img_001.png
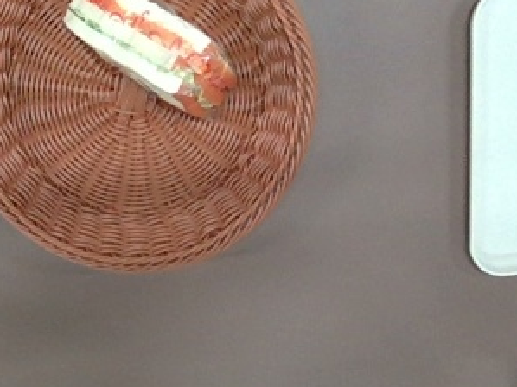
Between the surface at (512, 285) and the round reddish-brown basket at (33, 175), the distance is 0.462 metres.
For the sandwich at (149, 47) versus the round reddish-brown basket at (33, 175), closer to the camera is the sandwich.
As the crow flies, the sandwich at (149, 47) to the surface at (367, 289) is 0.325 metres.
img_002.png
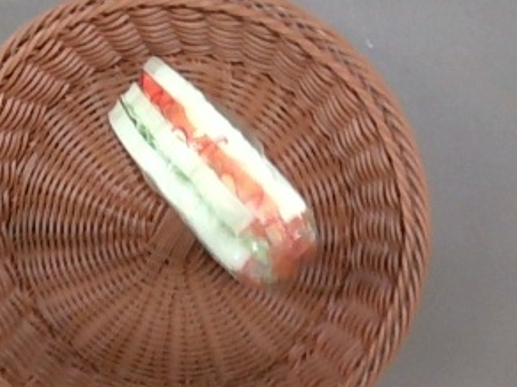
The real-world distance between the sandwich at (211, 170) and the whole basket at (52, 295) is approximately 0.166 metres.
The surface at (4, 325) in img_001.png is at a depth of 0.616 metres.
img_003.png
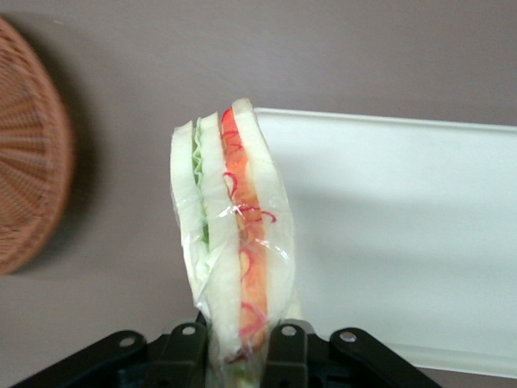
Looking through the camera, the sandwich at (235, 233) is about 0.140 metres away.
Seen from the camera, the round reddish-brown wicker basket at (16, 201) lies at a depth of 0.389 metres.
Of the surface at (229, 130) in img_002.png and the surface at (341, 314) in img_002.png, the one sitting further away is the surface at (341, 314) in img_002.png.
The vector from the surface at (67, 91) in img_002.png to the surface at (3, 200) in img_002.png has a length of 0.080 metres.
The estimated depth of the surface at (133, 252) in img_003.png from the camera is 0.399 metres.
